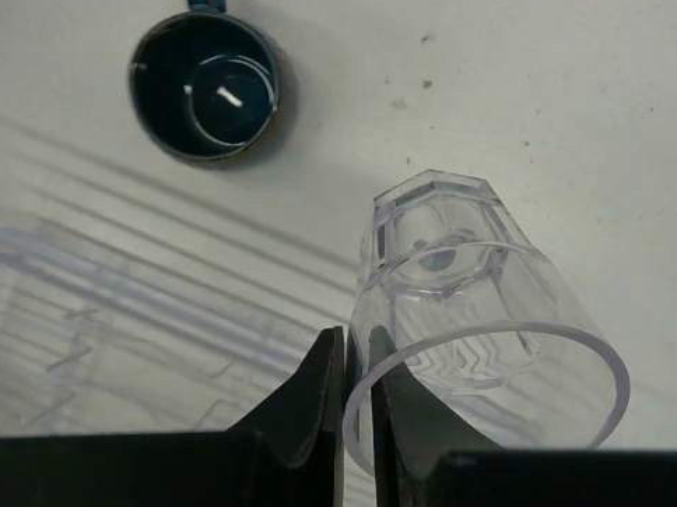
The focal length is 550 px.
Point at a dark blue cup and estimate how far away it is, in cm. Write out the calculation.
Pixel: (203, 67)
Edge pixels: (162, 21), (248, 145)
Span in pixels = sqrt((248 - 162)^2 + (145 - 21)^2) = 151 px
Real span: about 8.4 cm
Depth = focal length * real span / span in pixels = 550 * 8.4 / 151 = 30.6 cm
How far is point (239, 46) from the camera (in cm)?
30.1
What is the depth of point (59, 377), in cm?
36.2
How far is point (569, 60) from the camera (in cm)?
32.9
